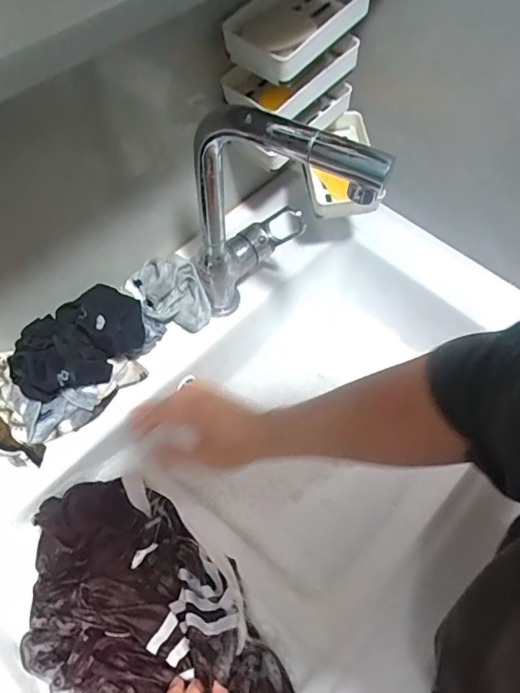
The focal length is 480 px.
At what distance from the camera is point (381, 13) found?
1.462 ft

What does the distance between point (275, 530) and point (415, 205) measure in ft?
1.42

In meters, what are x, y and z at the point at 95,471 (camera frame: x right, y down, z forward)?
(-0.175, 0.133, 0.515)

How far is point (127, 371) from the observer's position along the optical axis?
508 mm

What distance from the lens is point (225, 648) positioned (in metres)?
0.40

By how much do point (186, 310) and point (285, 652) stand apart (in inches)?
13.40

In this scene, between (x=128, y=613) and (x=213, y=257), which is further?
(x=213, y=257)

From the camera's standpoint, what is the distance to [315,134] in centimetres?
32.3

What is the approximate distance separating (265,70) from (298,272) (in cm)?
26.0

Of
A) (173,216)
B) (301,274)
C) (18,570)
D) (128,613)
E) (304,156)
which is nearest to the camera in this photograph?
(304,156)

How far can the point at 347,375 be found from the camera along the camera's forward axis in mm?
643

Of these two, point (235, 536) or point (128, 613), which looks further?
point (235, 536)

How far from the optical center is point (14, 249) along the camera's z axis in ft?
1.65

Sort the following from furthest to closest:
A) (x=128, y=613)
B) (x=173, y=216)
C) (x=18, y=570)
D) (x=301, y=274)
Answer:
(x=301, y=274)
(x=173, y=216)
(x=18, y=570)
(x=128, y=613)

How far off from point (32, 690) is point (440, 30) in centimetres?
63.6

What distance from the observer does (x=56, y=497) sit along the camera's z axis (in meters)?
0.48

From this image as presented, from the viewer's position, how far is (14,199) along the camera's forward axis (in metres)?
0.48

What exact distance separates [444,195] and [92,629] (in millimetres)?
532

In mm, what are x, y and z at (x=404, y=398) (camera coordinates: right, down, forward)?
(130, 47, 436)

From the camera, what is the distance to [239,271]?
52.1 cm

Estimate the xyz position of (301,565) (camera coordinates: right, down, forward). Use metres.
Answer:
(0.045, 0.239, 0.528)

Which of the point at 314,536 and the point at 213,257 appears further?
the point at 314,536

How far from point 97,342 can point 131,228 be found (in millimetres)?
126
